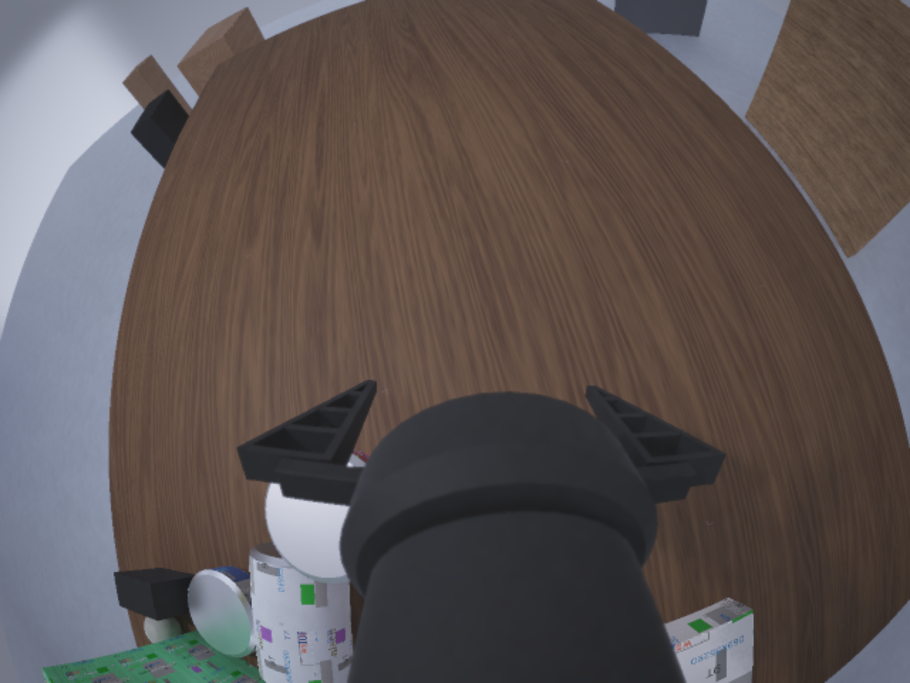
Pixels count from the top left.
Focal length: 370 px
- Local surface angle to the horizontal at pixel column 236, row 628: 0 degrees
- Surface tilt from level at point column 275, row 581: 5 degrees
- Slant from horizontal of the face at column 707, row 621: 90 degrees
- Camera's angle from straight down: 22 degrees
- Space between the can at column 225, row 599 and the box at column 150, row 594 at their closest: 0.8 cm
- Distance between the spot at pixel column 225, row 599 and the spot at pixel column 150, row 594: 7.6 cm
